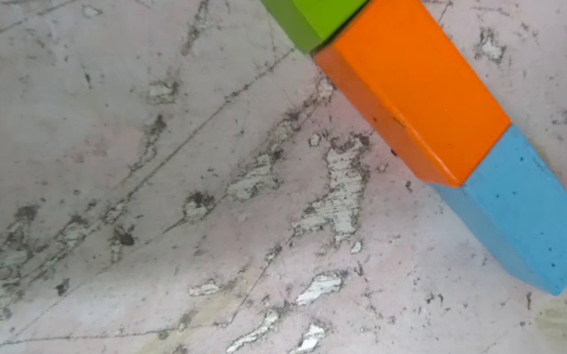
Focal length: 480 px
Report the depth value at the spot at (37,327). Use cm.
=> 16.2 centimetres
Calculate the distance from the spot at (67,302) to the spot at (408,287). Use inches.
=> 4.6 inches
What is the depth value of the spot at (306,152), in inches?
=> 6.7 inches
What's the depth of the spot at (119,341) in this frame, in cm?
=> 16.6 centimetres
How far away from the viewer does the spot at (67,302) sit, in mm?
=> 163 millimetres
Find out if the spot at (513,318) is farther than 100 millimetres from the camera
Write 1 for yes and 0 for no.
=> 1
